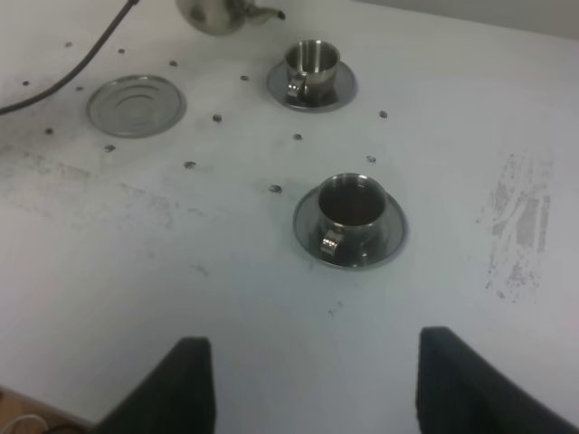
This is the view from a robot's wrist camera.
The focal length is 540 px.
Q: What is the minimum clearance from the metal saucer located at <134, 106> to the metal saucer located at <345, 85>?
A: 8.8 centimetres
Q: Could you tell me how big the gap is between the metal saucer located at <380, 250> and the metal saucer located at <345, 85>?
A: 12.2 centimetres
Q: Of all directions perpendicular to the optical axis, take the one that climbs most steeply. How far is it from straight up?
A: 49 deg
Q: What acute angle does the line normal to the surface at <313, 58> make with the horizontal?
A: 39 deg
